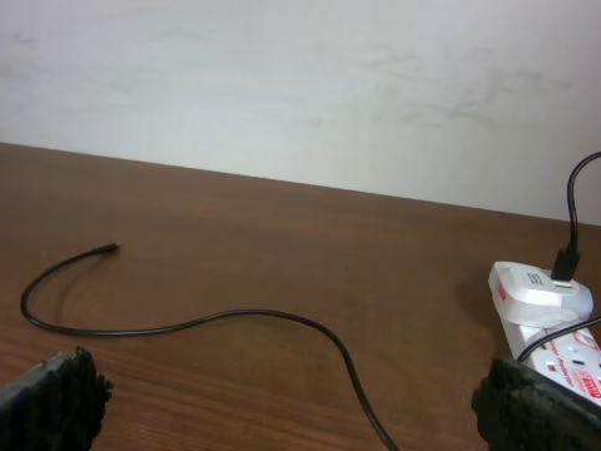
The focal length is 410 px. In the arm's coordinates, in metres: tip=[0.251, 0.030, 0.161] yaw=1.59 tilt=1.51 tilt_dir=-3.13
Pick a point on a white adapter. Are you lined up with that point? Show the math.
White adapter: pixel (541, 305)
Where the gripper would land, going straight down: below the image
Offset right in the image ≈ 0.206 m
Offset up in the image ≈ 0.191 m
Image right, in the arm's axes = (cos(yaw), sin(yaw)) = (cos(1.59), sin(1.59)) = (-0.019, 1.000)
Image up, in the arm's axes = (-sin(yaw), cos(yaw)) = (-1.000, -0.019)
Move = offset right × image right + offset up × image up = 0.206 × (-0.019, 1.000) + 0.191 × (-1.000, -0.019) = (-0.195, 0.202) m
Target = tip + move = (0.251, 0.030) + (-0.195, 0.202) = (0.056, 0.232) m
Distance to move = √((-0.195)² + 0.202²) = 0.281 m
Lined up (within 0.02 m)? 0.281 ≥ 0.02, so no
